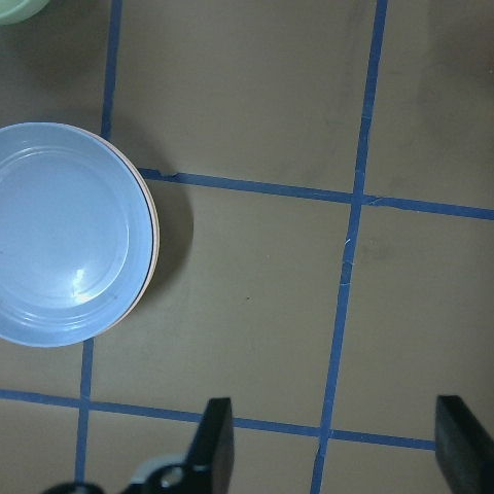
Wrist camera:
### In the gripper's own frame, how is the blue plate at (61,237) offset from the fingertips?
24.0 cm to the left, 3.4 cm up, 30.5 cm forward.

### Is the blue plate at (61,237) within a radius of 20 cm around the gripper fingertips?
Nope.

